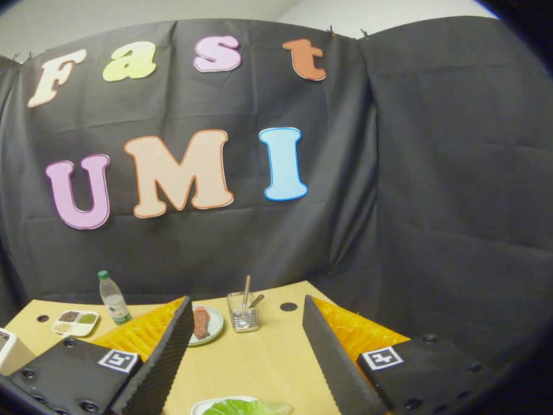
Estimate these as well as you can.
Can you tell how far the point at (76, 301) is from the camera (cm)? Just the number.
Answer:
63.3
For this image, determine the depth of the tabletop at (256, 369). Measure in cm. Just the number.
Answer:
41.1
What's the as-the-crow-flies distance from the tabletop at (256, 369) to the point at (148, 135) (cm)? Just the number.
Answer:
87.0
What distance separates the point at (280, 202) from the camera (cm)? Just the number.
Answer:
88.7
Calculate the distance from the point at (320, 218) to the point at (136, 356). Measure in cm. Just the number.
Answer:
86.8
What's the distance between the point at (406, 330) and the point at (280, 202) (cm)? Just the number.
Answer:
84.8
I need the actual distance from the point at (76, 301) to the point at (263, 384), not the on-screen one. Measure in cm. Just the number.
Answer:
85.2
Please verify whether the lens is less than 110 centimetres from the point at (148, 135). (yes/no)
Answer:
yes
